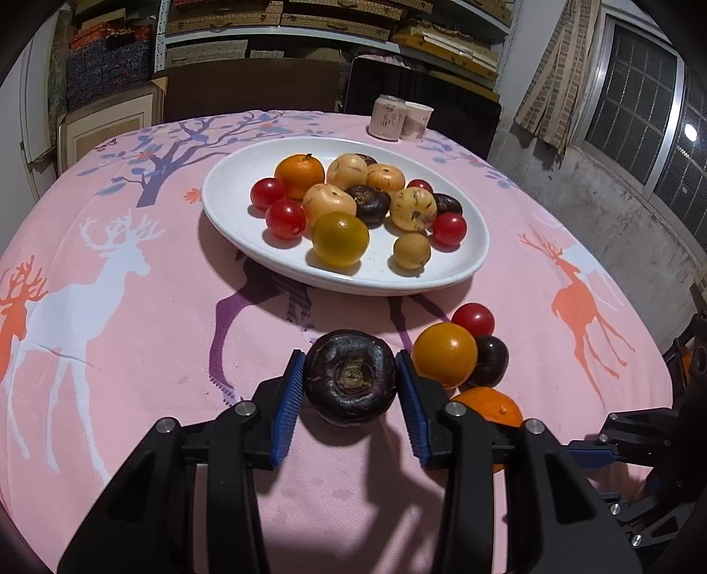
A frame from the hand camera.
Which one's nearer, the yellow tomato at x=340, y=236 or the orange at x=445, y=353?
orange
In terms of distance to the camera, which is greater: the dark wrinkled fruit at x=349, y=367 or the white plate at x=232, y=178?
white plate
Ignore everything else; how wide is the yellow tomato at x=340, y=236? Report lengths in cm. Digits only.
3.5
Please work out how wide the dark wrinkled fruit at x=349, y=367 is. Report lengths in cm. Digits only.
3.8
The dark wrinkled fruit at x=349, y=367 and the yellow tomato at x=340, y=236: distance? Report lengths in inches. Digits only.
3.3
